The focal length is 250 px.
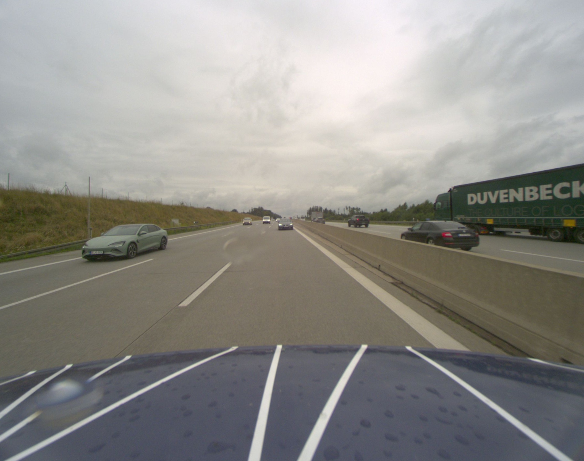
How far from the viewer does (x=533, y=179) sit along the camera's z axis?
15.6 m

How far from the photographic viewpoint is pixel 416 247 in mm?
14665

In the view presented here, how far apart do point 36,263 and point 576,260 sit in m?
21.8

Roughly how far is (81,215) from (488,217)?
33.2m

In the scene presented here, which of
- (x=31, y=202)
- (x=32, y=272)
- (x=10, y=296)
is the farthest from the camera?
(x=31, y=202)

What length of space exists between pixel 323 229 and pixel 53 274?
1619cm

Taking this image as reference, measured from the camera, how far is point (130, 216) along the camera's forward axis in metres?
28.4

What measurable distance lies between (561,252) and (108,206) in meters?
35.5

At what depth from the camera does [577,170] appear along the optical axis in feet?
43.7

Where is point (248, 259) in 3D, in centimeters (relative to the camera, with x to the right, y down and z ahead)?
(-184, 116, 1024)

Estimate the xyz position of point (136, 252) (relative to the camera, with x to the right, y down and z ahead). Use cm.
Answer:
(-678, 93, 1064)

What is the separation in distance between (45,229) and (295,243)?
17.7 m

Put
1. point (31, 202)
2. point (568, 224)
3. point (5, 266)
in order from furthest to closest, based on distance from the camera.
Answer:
point (31, 202)
point (568, 224)
point (5, 266)

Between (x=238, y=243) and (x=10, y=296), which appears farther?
(x=238, y=243)

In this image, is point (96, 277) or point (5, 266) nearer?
point (96, 277)

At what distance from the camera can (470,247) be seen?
984 centimetres

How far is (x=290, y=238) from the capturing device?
1876 cm

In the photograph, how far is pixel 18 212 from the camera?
659 inches

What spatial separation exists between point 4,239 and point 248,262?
52.8 ft

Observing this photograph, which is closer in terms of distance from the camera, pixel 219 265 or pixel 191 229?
pixel 219 265

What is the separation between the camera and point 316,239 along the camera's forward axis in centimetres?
1762

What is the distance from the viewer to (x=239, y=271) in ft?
25.9

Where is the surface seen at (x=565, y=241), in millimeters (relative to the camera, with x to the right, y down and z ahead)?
(15760, 581, 15464)
